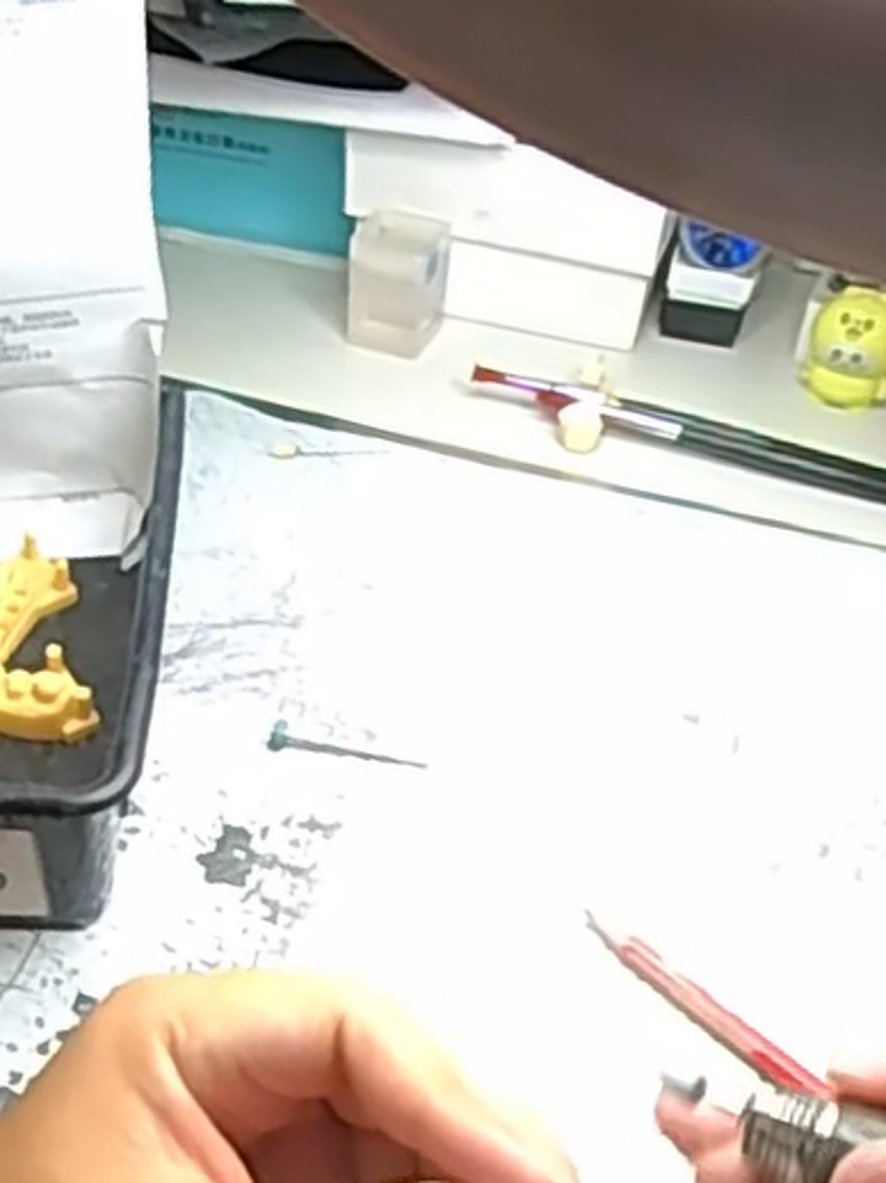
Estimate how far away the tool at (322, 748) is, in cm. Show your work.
Opposite edges: (266, 744), (426, 763)
Physical span across the view ≈ 4.9 cm
Apparent span = √((426 - 266)² + (763 - 744)²) = 161 px
Focal length ≈ 1440 px
Depth = focal length × physical span / apparent span = 1440 × 4.9 / 161 = 43.8 cm
